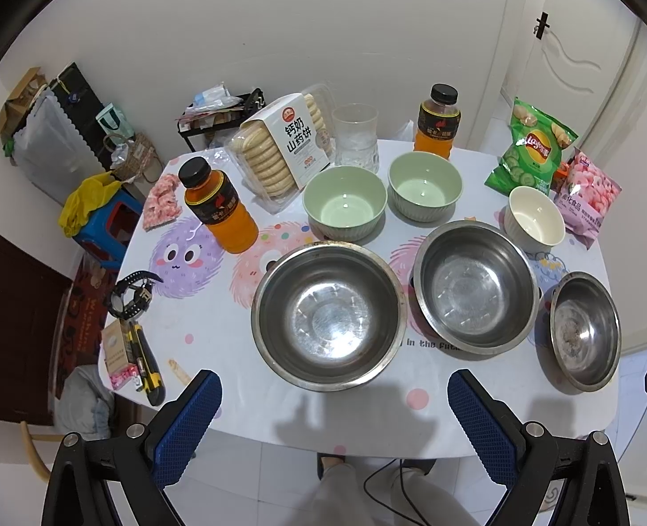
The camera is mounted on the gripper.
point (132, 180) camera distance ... 1139 millimetres
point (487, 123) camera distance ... 892 millimetres
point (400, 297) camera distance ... 309 millimetres
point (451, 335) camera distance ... 282 millimetres
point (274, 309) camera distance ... 344 millimetres
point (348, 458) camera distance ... 819 millimetres
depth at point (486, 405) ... 70 millimetres
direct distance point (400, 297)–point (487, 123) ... 1052 millimetres
